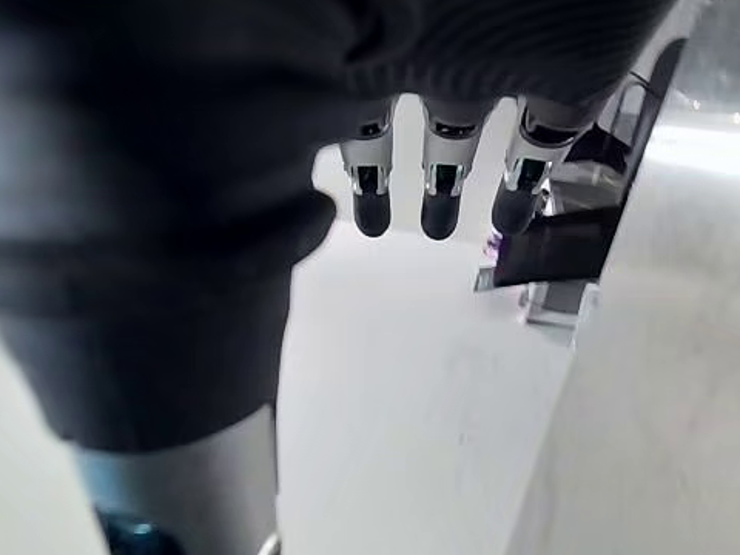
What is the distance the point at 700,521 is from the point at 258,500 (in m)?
0.216

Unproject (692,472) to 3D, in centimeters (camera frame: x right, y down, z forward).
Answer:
(14.8, 9.0, 20.7)

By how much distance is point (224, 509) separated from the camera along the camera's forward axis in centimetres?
6.5

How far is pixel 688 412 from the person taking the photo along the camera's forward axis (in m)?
0.224

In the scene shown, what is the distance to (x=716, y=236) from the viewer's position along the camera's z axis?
25.1 cm

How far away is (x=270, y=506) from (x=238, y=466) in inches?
0.50

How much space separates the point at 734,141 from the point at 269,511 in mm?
307

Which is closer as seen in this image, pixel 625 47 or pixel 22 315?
pixel 22 315

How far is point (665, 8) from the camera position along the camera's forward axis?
0.236 feet

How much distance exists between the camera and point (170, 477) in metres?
0.061

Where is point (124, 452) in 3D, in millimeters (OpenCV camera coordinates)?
(-32, 23, 60)

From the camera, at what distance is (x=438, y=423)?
31.36 inches

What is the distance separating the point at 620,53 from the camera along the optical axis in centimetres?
7.7

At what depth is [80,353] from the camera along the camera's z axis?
0.176ft

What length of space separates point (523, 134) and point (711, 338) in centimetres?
16.5

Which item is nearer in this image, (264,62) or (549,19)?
(264,62)

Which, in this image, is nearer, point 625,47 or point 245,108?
point 245,108

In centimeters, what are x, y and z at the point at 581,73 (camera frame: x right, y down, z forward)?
(3.5, -3.3, 7.9)

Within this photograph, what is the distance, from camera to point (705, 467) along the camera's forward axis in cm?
20.2

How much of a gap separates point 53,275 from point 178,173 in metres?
0.017
